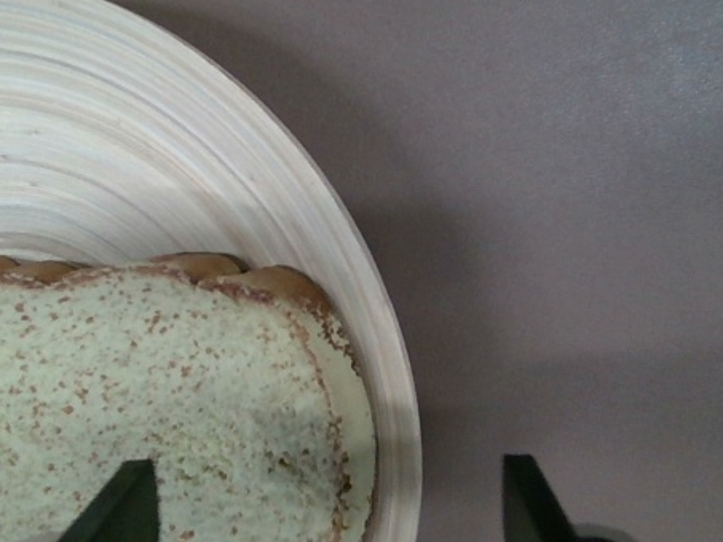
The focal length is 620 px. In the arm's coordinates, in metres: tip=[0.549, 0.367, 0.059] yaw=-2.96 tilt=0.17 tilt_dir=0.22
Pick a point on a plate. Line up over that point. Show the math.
Plate: pixel (98, 149)
Going straight down, the gripper lands at: (338, 453)
Error right in the picture ~ -0.082 m
Error up in the picture ~ 0.087 m
Picture right, in the arm's axes = (cos(yaw), sin(yaw)) = (cos(-2.96), sin(-2.96)) = (-0.984, -0.181)
Picture up, in the arm's axes = (-sin(yaw), cos(yaw)) = (0.181, -0.984)
Move = error right * picture right + error up * picture up = -0.082 * (-0.984, -0.181) + 0.087 * (0.181, -0.984) = (0.096, -0.071) m
Target = tip + move = (0.549, 0.367) + (0.096, -0.071) = (0.645, 0.296) m
Distance to move = sqrt(0.096**2 + (-0.071)**2) = 0.119 m
Lined up before moving (within 0.02 m)? 0.119 >= 0.02, so no
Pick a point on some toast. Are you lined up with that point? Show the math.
Toast: pixel (160, 421)
Going straight down, the gripper lands at: (338, 453)
Error right in the picture ~ -0.058 m
Error up in the picture ~ 0.002 m
Picture right, in the arm's axes = (cos(yaw), sin(yaw)) = (cos(-2.96), sin(-2.96)) = (-0.984, -0.181)
Picture up, in the arm's axes = (-sin(yaw), cos(yaw)) = (0.181, -0.984)
Move = error right * picture right + error up * picture up = -0.058 * (-0.984, -0.181) + 0.002 * (0.181, -0.984) = (0.057, 0.009) m
Target = tip + move = (0.549, 0.367) + (0.057, 0.009) = (0.606, 0.376) m
Distance to move = sqrt(0.057**2 + 0.009**2) = 0.058 m
Lined up (within 0.02 m)? 0.058 >= 0.02, so no
